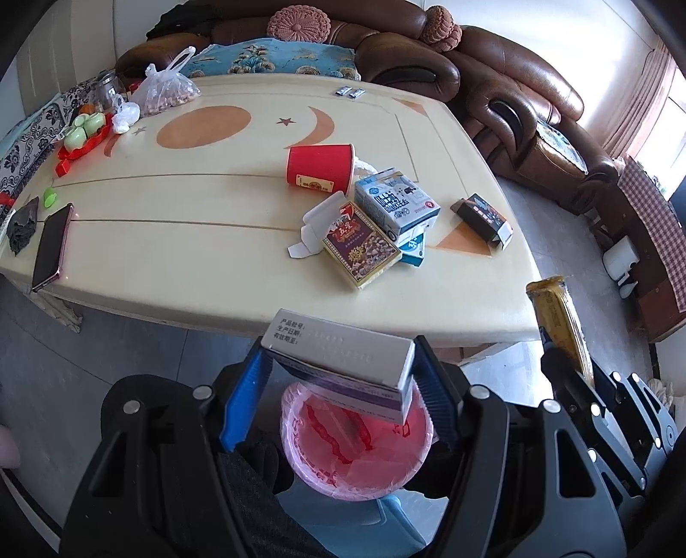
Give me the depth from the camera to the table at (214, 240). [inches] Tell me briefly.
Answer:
The table at (214, 240) sits about 11.3 in away.
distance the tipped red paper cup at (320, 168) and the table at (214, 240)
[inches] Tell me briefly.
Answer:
The distance is about 6.3 in.
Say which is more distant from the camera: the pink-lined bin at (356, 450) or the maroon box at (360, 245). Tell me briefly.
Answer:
The pink-lined bin.
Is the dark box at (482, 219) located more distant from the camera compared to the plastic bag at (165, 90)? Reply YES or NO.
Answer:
NO.
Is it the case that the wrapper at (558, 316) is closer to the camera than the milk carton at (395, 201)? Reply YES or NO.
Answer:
YES.
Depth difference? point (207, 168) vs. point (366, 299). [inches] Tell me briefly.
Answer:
Around 2.7 in, I think.
